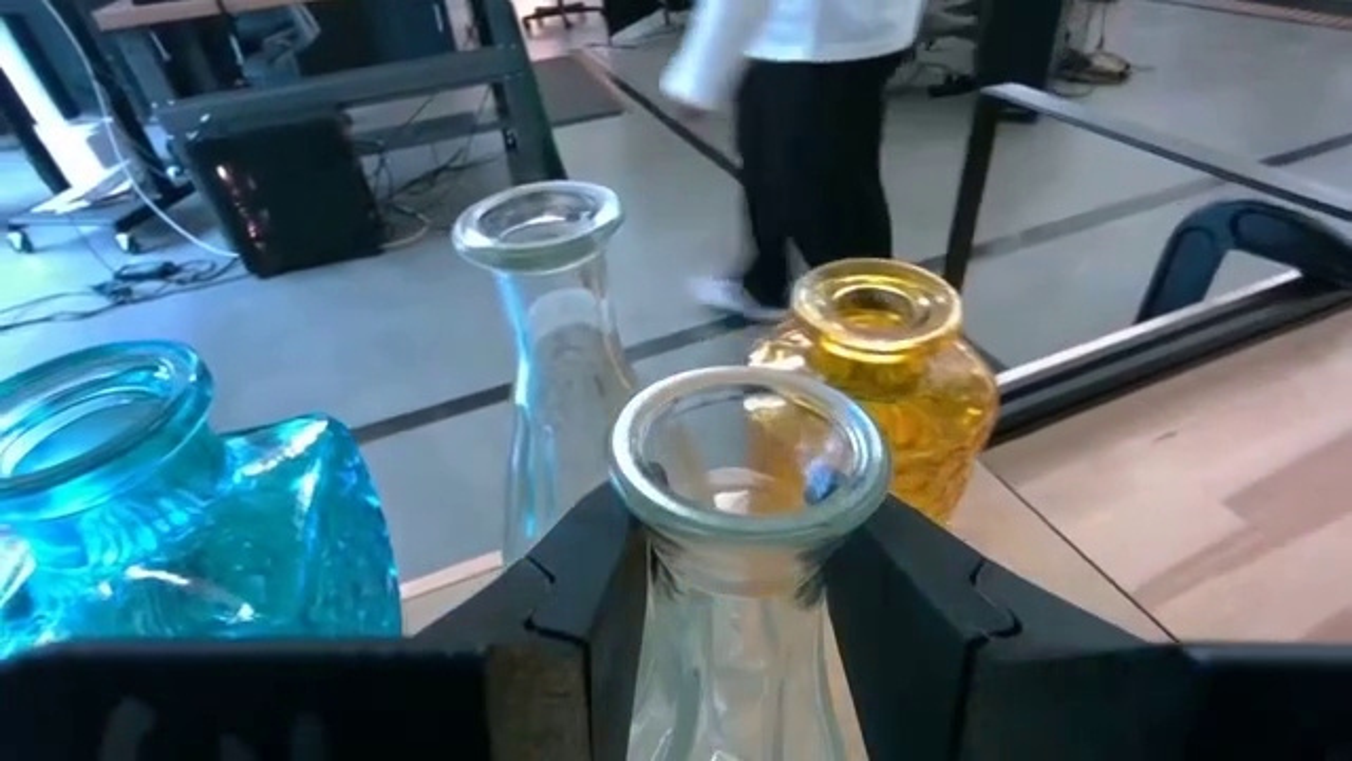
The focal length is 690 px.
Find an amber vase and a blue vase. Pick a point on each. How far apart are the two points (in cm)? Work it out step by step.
Amber vase: at (871, 330), depth ≈ 17.8 cm
Blue vase: at (191, 531), depth ≈ 13.4 cm
Offset across the image ≈ 15.3 cm
Depth offset = 17.8 - 13.4 = 4.4 cm
Distance = √(offset across the image² + depth offset²) = √(15.3² + 4.4²) = 15.9 cm
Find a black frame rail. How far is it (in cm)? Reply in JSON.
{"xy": [1053, 387], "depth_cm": 34.4}
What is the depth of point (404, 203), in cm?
289.3
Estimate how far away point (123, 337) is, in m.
2.266
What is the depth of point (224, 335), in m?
2.224
